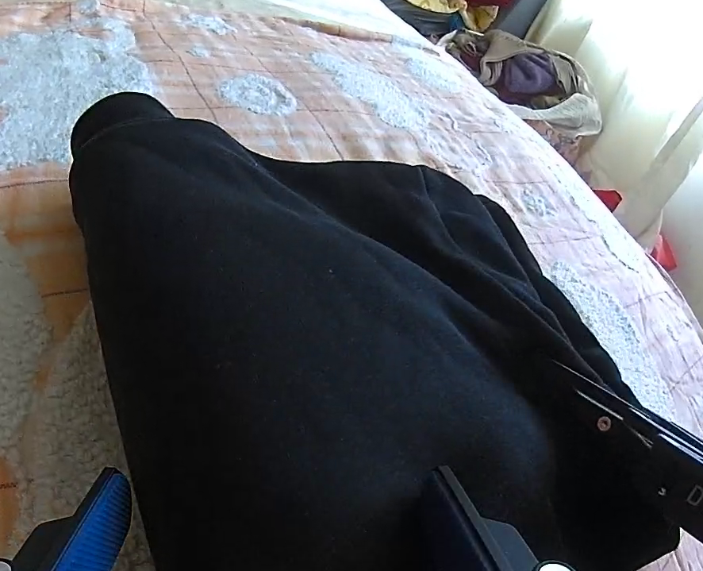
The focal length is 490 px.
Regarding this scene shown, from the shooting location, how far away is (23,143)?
0.22 m

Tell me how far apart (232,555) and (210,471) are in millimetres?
20

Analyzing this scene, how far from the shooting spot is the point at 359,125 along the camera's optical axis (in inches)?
14.60

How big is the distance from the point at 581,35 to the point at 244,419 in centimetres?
193.0

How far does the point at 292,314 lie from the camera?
13.3 centimetres

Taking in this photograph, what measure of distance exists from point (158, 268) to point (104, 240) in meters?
0.03

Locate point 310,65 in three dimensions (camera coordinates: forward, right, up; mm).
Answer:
(434, -32, 211)

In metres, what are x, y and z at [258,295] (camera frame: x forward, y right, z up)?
(0.133, -0.025, -0.002)

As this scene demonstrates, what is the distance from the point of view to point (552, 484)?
14.0 centimetres

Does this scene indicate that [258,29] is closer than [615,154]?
Yes

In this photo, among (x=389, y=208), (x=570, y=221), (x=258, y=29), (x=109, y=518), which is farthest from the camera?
(x=258, y=29)

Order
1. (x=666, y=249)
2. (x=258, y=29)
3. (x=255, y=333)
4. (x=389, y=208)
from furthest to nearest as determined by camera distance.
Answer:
(x=666, y=249), (x=258, y=29), (x=389, y=208), (x=255, y=333)

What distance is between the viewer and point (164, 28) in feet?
1.29

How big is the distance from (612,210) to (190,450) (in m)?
1.57

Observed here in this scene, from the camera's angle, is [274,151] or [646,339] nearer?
[274,151]

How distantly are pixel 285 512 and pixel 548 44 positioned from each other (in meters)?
1.93

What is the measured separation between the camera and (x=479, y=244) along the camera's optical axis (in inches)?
8.50

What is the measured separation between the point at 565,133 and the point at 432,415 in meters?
1.45

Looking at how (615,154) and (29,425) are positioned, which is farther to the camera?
(615,154)

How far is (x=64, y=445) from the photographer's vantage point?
0.437ft

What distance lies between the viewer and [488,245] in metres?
0.22

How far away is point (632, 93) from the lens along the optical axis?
1.34 m

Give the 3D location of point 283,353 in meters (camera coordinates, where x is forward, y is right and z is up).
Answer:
(0.123, -0.017, -0.017)
